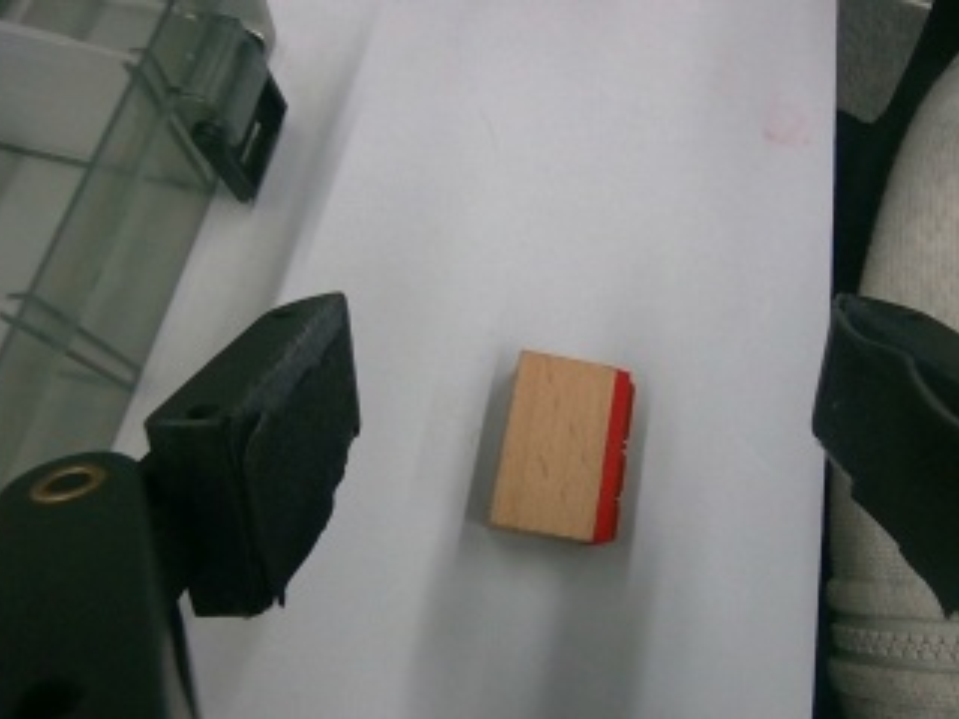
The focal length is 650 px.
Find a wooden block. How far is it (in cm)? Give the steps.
Location: (561, 465)
Edge pixels: (551, 535), (580, 361)
Apparent size = sqrt((580 - 551)**2 + (535 - 361)**2) = 176 px
Actual size ~ 3.5 cm
Depth = focal length * actual size / apparent size = 650 * 3.5 / 176 = 12.9 cm
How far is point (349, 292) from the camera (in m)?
0.150
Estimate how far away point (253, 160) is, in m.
0.147
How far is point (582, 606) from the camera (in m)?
0.134
